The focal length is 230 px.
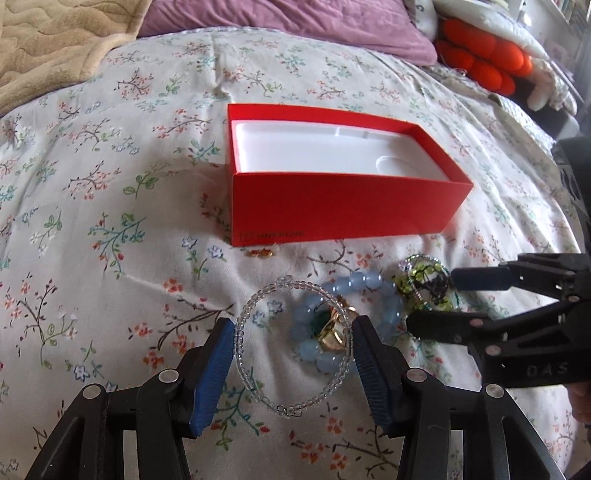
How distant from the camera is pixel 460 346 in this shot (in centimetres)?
15.7

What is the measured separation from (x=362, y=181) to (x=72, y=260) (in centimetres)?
19.4

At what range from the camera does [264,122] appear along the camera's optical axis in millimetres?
196

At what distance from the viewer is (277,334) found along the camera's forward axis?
144 millimetres

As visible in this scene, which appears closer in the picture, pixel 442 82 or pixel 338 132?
pixel 338 132

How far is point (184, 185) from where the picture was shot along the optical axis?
0.187 meters

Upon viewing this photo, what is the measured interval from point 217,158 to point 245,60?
22.0 centimetres

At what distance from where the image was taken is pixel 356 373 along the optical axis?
5.42 inches

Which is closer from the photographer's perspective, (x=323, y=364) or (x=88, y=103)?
(x=323, y=364)

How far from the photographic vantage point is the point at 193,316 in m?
0.136

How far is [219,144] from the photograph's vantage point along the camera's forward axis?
0.227 m

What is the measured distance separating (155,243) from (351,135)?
0.174 m

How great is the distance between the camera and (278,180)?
139 millimetres

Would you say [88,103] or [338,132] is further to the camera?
[88,103]

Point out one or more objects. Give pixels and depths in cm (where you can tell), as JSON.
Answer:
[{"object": "small gold earring", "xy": [263, 253], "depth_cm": 17.4}, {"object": "orange cushion", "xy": [484, 55], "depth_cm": 55.3}, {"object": "purple pillow", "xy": [288, 18], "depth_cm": 46.3}, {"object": "open red box", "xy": [343, 206], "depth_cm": 16.5}, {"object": "beige blanket", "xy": [48, 48]}, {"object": "clear bead bracelet", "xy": [255, 377]}]

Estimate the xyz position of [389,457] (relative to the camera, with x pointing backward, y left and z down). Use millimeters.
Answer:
(-106, -50, 111)

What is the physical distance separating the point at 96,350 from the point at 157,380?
7.7 cm

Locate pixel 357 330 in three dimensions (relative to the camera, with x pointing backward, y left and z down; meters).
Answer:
(-0.110, -0.026, 0.035)
